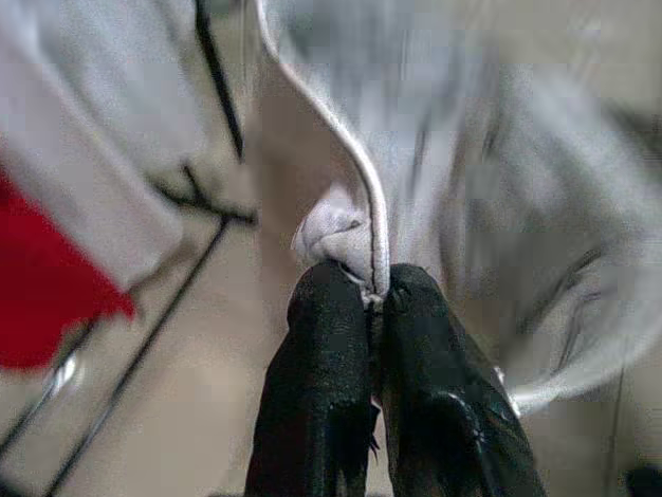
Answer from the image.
Of point (13, 151) and point (130, 92), the camera is farther from point (130, 92).
Of point (361, 483) and point (43, 378), the camera is farther from point (43, 378).
From where the picture was taken, point (136, 100) is about 628 mm away.
The distance from the camera to point (146, 58) is 591 mm.
Looking through the camera, point (167, 116) is about 663 mm away.
